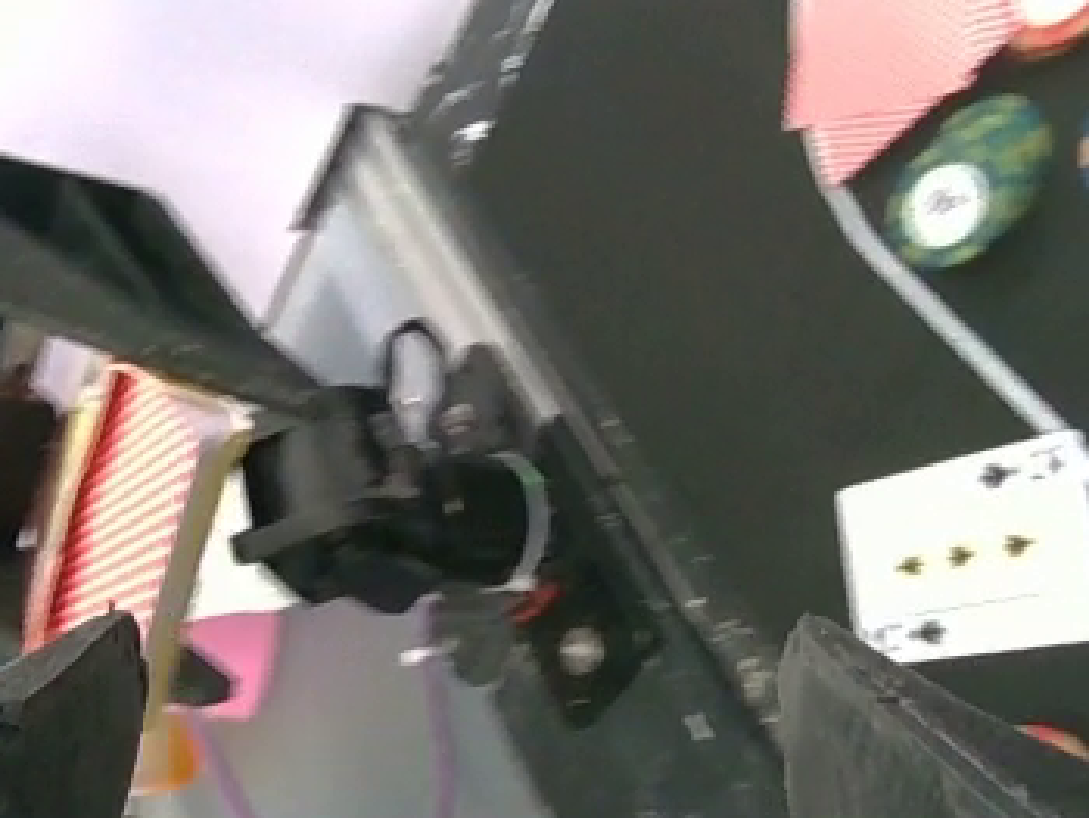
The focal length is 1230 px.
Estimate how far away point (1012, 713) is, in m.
0.378
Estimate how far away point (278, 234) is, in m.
0.807
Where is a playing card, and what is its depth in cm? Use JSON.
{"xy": [975, 558], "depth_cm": 39.2}
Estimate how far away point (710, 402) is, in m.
0.494
